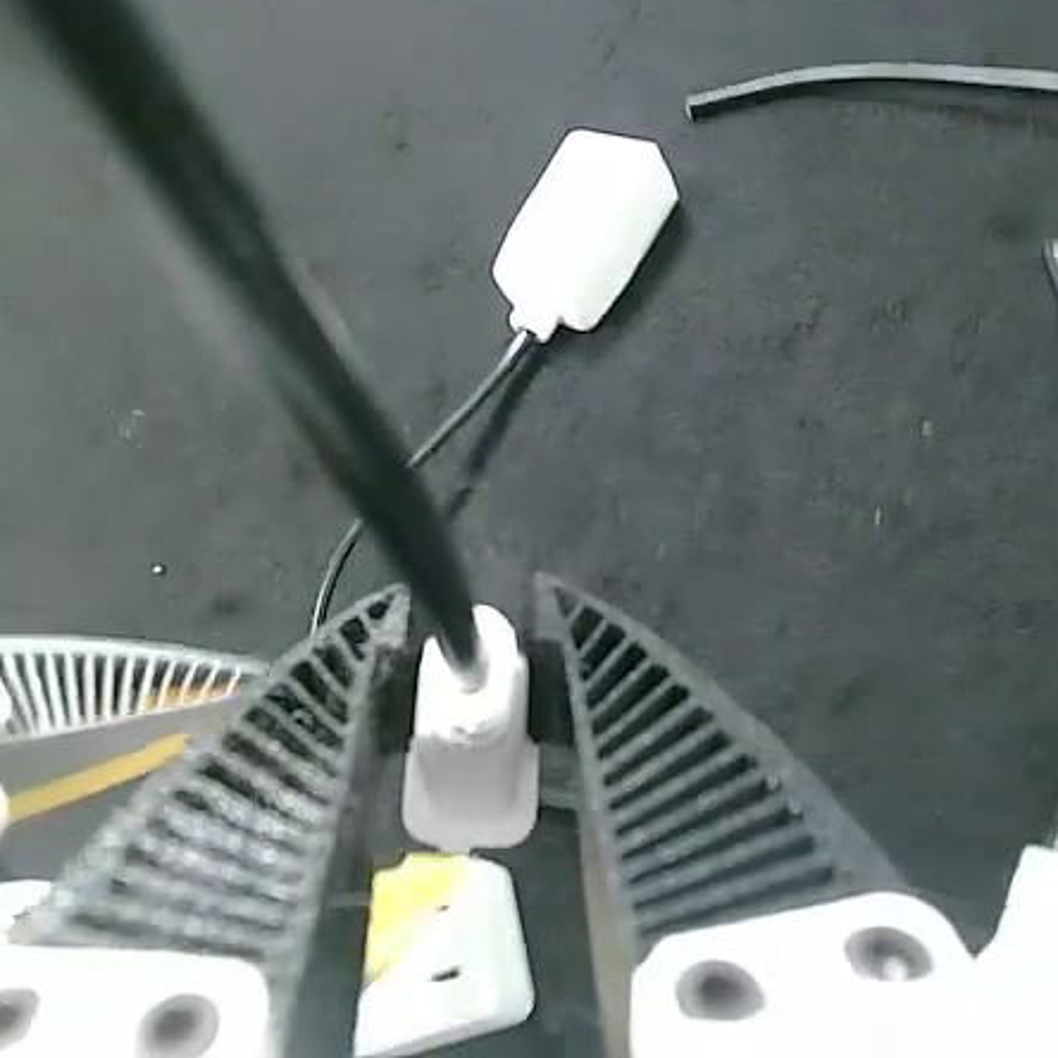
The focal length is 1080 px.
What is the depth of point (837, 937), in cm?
7.8
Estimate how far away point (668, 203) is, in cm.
28.7
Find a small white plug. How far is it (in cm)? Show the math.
Pixel: (468, 763)
Edge pixels: (413, 729), (527, 729)
Size in pixels = 527 - 413 = 114 px
Real size ≈ 1.3 cm
Depth = focal length · real size / size in pixels = 1080 · 1.3 / 114 = 12.3 cm
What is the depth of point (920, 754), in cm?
20.4
